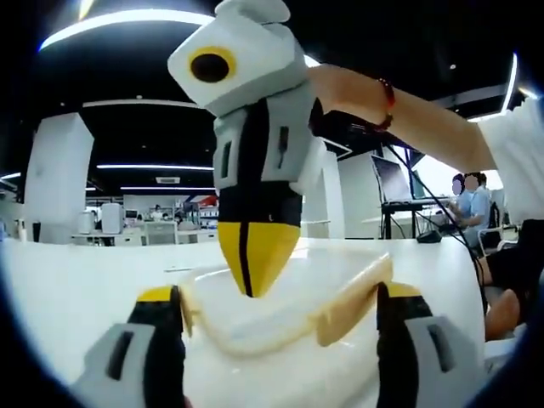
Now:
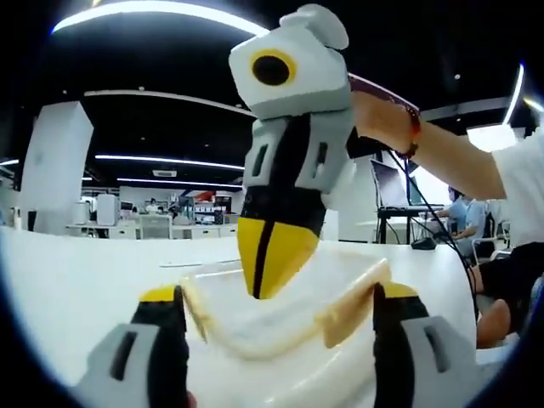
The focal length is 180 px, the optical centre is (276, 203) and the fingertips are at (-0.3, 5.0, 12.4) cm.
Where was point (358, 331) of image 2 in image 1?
[356, 330]
